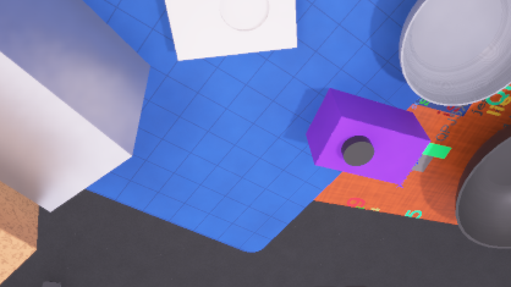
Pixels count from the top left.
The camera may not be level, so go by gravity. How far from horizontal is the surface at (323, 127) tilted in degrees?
90

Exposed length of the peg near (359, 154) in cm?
1

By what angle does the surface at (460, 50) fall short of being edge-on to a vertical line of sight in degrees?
90

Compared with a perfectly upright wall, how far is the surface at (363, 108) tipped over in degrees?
0

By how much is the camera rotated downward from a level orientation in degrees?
52

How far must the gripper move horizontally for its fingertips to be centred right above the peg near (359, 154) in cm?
17

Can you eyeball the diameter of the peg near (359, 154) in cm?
3

